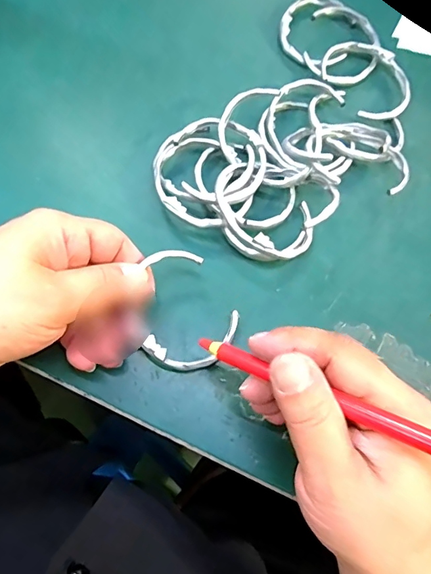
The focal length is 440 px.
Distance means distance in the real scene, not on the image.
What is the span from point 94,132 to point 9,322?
167mm

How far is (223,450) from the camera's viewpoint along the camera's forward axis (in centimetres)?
23.7

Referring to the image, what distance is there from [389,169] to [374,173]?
0.038 ft

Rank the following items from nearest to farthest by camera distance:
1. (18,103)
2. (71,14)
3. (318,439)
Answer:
(318,439) → (18,103) → (71,14)

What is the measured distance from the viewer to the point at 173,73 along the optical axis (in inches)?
12.63

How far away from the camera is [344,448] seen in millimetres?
170

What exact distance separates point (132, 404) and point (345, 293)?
14.1cm

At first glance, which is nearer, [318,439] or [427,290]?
[318,439]

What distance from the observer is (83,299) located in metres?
0.202

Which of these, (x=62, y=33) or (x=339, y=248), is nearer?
(x=339, y=248)

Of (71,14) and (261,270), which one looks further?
(71,14)

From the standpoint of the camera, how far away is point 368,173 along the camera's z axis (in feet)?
0.977

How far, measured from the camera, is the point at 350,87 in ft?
1.040

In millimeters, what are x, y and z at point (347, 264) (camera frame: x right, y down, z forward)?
(82, -14, 275)

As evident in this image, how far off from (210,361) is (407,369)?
114 millimetres

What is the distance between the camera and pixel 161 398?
0.803 ft

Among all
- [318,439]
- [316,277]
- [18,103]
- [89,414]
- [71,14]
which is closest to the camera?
[318,439]

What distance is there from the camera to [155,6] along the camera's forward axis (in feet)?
1.132

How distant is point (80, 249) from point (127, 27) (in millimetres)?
212

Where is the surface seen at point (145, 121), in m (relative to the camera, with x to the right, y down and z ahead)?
(-0.048, -0.113, 0.306)

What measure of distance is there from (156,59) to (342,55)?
0.446ft

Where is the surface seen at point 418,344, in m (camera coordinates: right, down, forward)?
(0.119, 0.034, 0.260)

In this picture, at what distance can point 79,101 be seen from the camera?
0.309 metres
